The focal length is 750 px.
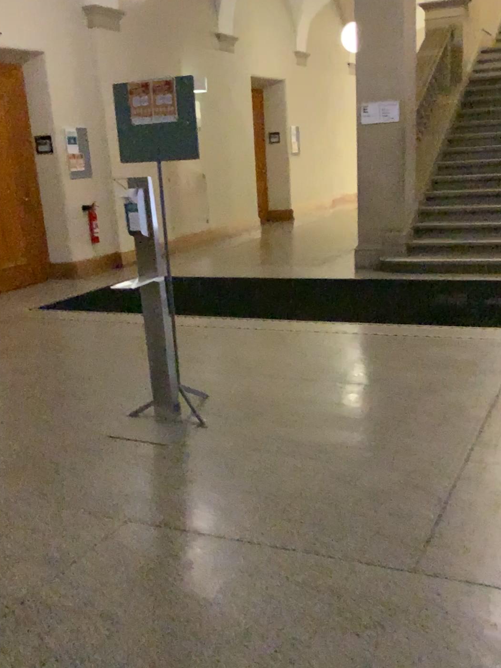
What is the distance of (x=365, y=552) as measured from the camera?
272cm

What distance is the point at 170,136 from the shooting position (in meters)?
3.95

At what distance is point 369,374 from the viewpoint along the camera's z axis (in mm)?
4779

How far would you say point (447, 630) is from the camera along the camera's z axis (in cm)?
225

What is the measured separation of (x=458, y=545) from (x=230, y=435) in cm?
150

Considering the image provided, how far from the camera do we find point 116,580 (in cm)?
264

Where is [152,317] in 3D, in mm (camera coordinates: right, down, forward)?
(-530, -88, 4058)

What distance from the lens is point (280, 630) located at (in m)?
2.30

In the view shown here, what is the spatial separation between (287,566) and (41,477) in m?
1.44

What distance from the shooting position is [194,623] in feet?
7.76

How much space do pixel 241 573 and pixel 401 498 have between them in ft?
2.73

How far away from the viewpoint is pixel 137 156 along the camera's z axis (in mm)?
4016

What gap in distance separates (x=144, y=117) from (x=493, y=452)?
2.41 metres

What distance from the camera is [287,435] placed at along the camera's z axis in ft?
12.7

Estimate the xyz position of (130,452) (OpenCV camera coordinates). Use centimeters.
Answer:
(-61, 60, 379)

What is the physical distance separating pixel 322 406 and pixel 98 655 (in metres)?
2.26

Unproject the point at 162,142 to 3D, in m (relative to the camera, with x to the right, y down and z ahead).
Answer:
(-0.46, -0.99, 3.96)
